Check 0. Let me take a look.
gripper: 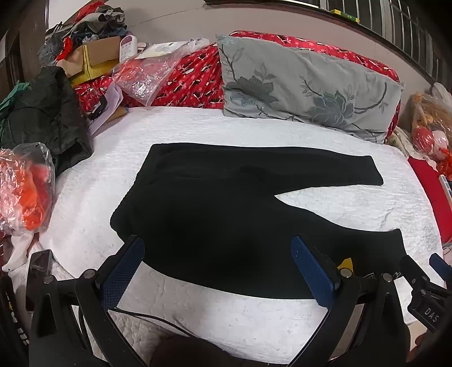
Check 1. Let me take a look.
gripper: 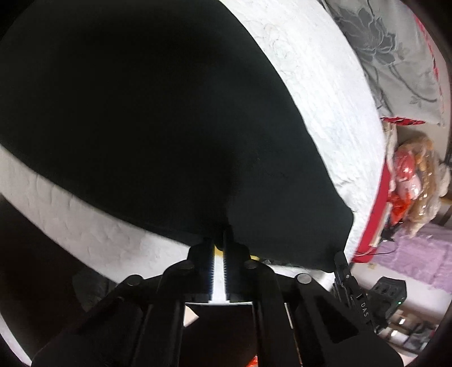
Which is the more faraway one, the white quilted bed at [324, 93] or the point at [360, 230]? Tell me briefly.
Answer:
That's the point at [360, 230].
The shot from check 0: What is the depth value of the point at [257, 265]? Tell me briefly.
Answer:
The depth is 20.3 cm.
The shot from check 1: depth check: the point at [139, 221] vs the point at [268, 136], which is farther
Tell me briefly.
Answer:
The point at [268, 136], by depth.
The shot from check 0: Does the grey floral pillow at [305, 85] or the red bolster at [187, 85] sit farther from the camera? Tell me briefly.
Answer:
The red bolster is farther.
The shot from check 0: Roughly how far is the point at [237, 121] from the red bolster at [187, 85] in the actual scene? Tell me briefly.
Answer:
The distance is about 28.5 cm.
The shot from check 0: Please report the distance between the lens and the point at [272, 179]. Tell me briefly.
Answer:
Maybe 28.1 cm.
